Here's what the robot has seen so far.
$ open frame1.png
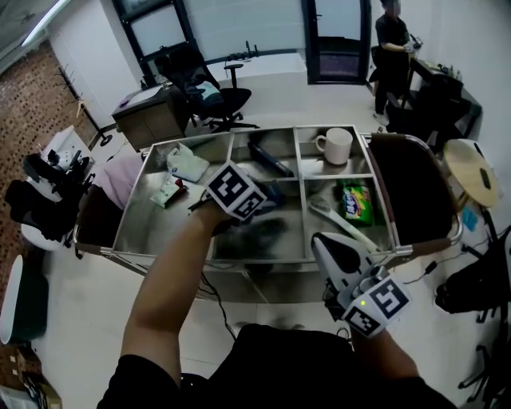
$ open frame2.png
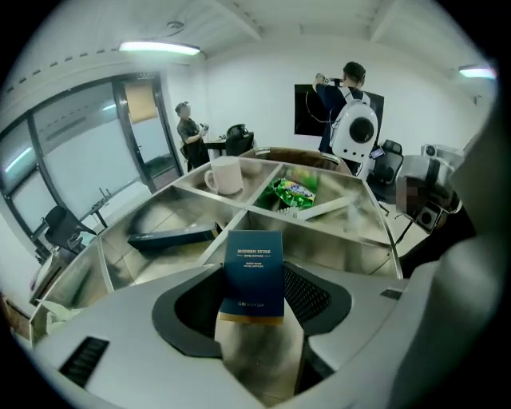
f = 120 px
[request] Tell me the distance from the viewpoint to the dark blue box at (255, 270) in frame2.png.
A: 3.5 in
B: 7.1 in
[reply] A: 3.5 in
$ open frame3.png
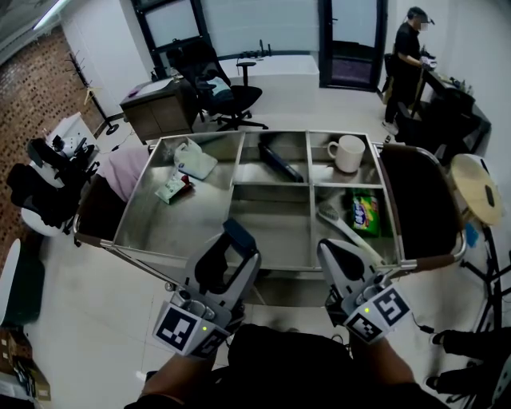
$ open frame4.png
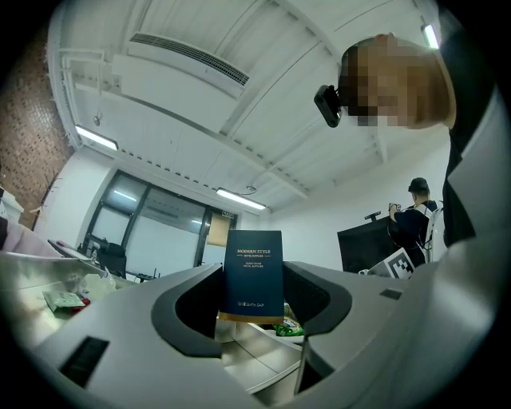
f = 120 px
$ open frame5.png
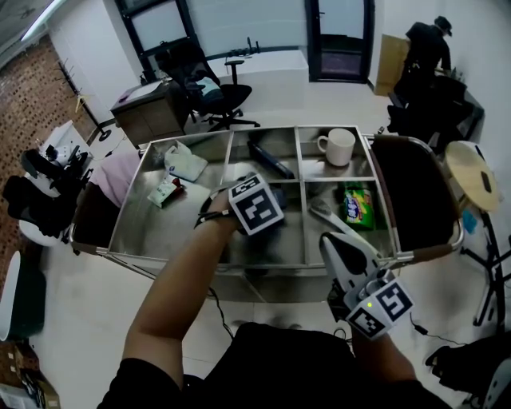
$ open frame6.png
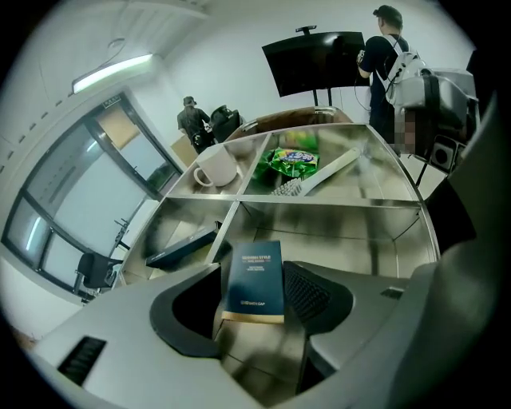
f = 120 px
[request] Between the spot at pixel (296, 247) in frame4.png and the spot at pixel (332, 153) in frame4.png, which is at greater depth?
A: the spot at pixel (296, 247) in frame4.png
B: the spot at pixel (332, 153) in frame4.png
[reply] A: the spot at pixel (296, 247) in frame4.png
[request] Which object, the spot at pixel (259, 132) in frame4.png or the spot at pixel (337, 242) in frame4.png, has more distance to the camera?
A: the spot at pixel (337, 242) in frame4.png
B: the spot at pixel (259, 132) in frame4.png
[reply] A: the spot at pixel (337, 242) in frame4.png
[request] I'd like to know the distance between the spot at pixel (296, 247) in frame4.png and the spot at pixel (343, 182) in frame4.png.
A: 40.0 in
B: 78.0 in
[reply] B: 78.0 in
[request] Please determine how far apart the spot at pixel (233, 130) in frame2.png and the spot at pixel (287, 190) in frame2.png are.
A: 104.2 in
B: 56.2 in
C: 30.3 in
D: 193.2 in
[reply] B: 56.2 in
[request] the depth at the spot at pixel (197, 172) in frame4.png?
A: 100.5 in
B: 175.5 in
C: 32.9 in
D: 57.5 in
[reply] A: 100.5 in
